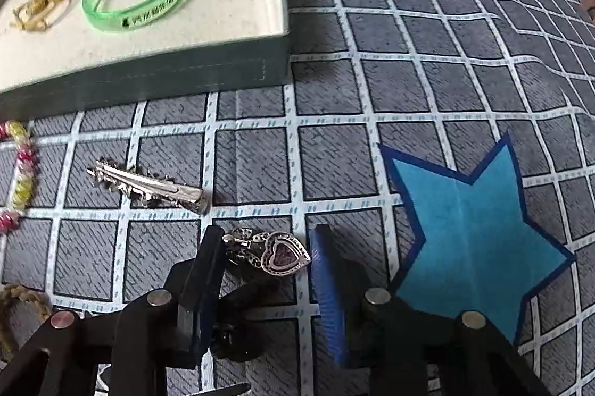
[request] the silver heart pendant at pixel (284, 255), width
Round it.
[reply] 2 centimetres wide.
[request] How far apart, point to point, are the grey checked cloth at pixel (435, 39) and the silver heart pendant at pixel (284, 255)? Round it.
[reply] Approximately 16 centimetres.
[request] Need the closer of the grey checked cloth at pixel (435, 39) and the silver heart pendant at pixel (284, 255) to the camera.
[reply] Closer: the silver heart pendant
